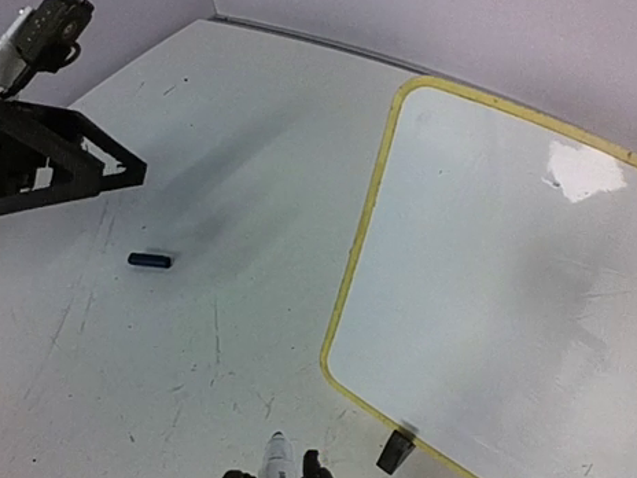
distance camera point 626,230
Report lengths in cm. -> 18.7 cm
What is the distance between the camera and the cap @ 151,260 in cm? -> 43.3 cm
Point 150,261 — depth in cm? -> 43.3 cm
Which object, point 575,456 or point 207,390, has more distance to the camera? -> point 207,390
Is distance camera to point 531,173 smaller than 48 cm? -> yes
